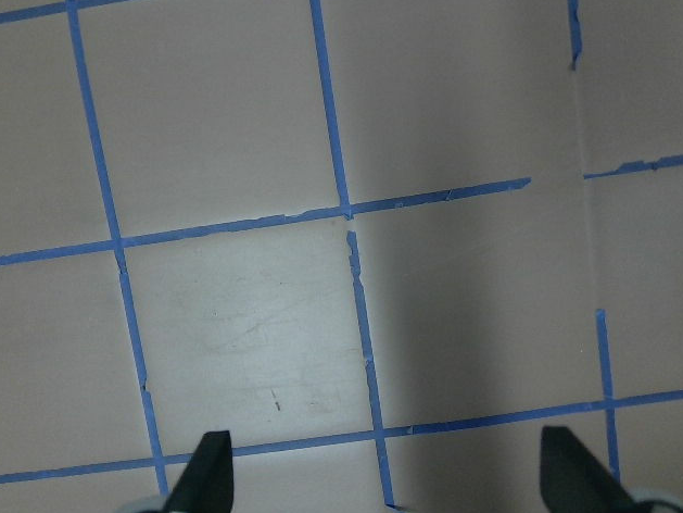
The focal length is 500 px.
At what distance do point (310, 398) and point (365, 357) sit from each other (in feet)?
0.244

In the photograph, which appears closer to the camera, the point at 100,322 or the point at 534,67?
the point at 534,67

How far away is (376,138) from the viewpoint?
500 mm

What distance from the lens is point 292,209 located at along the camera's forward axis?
0.512 m

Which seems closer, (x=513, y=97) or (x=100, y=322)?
(x=513, y=97)

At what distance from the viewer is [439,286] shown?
0.514m

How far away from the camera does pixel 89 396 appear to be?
0.543m

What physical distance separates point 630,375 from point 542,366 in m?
0.091

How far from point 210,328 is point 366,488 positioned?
9.48 inches

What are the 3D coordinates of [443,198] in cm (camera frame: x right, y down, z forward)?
(10.3, -5.8, 50.4)

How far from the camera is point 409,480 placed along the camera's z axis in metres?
0.540

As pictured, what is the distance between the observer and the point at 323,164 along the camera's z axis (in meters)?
0.505

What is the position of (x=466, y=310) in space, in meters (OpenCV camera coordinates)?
(0.129, 0.055, 0.516)

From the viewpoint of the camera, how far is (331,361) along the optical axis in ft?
1.733

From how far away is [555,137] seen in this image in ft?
1.618

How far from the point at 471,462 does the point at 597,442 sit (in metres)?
0.134

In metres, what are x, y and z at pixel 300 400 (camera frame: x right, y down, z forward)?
(-0.044, 0.153, 0.535)

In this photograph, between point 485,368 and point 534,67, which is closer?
point 534,67

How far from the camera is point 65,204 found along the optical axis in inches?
20.47

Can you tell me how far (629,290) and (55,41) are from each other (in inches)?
24.77

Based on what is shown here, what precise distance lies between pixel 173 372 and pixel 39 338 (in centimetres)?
14.7
